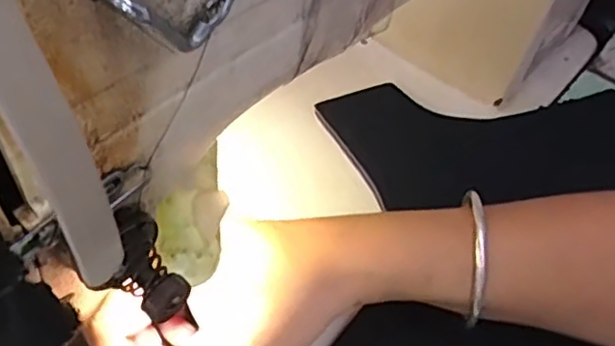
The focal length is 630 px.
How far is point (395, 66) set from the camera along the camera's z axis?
16.27 inches

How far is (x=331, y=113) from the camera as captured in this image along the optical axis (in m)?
0.38

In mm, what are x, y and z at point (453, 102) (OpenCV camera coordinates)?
(91, -45, 400)

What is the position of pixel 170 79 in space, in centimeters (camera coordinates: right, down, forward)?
(-3.5, -2.3, 15.4)

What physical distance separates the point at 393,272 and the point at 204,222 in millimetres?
92

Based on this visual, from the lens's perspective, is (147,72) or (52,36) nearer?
(52,36)

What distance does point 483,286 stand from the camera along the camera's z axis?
0.877 ft

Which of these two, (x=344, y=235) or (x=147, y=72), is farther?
(x=344, y=235)

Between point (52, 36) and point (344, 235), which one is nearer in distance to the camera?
point (52, 36)

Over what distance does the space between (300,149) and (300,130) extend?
13 mm

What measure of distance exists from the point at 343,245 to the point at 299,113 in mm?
146

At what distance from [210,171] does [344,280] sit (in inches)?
3.02

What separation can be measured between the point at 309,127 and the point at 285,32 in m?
0.20

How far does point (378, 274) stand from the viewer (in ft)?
0.85

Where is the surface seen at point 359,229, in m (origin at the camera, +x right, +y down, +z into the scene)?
(0.021, 0.023, 0.269)

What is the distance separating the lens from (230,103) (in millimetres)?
179

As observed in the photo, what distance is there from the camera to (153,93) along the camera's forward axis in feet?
0.50

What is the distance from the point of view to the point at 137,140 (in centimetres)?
15.5

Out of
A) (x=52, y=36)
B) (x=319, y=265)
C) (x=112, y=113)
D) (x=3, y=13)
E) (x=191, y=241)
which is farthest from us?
(x=319, y=265)

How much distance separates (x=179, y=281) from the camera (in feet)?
0.54

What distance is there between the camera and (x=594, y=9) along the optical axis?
468mm

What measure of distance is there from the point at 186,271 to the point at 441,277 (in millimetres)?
113

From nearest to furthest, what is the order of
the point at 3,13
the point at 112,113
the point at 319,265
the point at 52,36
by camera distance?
the point at 3,13 < the point at 52,36 < the point at 112,113 < the point at 319,265
